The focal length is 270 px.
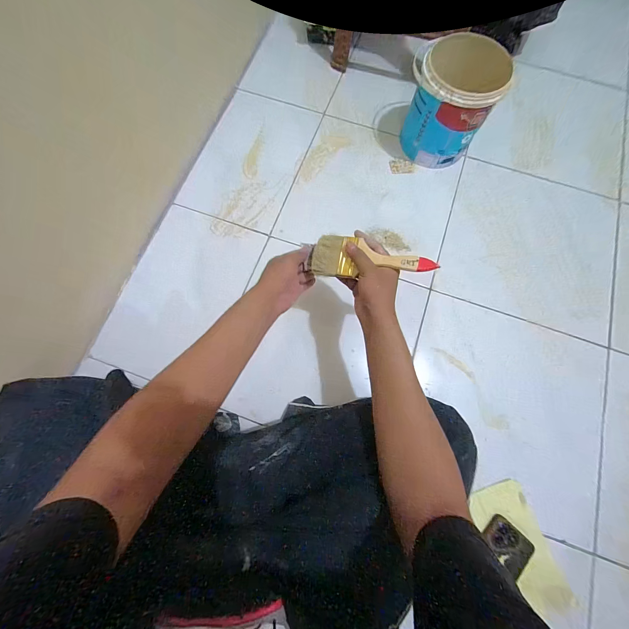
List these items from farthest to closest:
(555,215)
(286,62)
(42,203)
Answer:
(286,62) → (555,215) → (42,203)

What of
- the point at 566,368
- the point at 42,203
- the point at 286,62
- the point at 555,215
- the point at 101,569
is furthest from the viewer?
the point at 286,62

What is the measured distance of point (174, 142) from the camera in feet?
2.291

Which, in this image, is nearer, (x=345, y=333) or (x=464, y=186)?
(x=345, y=333)

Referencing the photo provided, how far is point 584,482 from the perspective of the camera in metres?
0.531

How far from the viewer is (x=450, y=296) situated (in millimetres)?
632

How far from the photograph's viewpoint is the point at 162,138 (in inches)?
26.35

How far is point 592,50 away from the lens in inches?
38.60

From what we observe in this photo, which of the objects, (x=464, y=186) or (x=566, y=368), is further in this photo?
(x=464, y=186)

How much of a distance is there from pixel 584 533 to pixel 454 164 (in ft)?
2.740

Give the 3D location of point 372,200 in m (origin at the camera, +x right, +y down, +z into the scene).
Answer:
(0.144, -0.285, 0.685)

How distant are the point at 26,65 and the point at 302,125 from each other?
52.8cm

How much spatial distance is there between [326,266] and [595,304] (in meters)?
0.633

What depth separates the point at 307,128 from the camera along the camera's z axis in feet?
2.381

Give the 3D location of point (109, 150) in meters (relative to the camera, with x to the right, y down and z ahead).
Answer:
(-0.425, -0.340, 0.566)

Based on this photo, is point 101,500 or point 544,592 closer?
point 101,500

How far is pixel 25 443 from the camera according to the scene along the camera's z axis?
1.236 feet

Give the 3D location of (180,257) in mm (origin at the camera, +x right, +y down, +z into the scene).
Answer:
(-311, -133, 636)

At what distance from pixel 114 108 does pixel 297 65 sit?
520 millimetres

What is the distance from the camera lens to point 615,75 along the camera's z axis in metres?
0.937

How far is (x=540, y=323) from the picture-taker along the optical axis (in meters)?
0.638

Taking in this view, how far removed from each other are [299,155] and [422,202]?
33.9cm

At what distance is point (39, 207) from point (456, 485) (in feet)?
2.417
